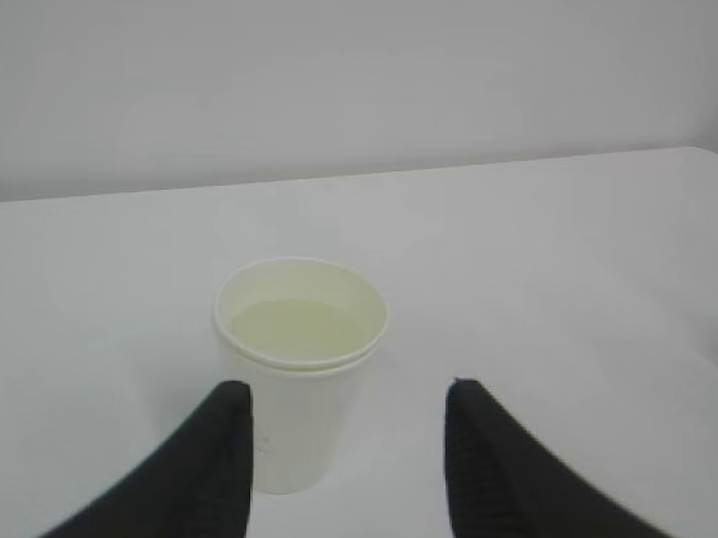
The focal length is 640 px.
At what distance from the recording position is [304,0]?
471 mm

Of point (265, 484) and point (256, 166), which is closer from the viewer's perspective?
point (265, 484)

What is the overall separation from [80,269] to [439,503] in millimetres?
252

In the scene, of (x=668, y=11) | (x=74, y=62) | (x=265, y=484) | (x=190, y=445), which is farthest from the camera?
(x=668, y=11)

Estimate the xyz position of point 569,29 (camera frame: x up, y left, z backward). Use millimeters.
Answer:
(225, -197, -612)

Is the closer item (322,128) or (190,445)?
(190,445)

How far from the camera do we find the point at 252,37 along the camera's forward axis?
0.469 m

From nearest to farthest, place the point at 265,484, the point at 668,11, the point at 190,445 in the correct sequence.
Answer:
1. the point at 190,445
2. the point at 265,484
3. the point at 668,11

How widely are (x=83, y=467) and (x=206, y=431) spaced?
212mm

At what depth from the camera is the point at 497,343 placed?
1.331 feet

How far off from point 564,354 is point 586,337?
0.103ft

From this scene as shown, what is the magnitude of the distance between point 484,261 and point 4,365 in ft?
1.068

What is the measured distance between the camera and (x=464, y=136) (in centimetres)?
63.7

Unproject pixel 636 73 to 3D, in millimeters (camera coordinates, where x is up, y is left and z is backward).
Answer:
(208, -295, -699)

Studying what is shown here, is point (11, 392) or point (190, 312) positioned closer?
point (11, 392)

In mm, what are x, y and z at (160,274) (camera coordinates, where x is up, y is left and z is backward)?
(-3, 125, -403)

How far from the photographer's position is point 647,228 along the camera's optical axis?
0.597m

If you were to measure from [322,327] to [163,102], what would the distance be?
267 mm

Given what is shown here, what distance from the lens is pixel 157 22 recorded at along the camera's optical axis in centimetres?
43.2

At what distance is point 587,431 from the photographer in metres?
0.355

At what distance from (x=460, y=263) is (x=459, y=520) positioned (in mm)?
379

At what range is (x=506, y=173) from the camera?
647 mm

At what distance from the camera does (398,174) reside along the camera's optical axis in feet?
1.956
